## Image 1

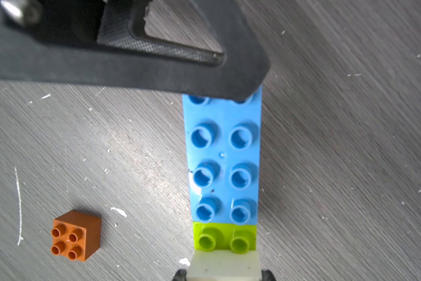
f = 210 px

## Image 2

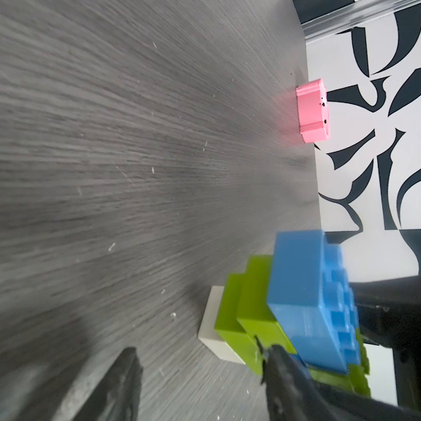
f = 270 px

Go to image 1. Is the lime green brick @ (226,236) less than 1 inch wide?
Yes
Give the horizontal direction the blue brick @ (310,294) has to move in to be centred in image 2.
Left
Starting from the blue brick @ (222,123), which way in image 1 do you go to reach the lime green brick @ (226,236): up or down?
Down
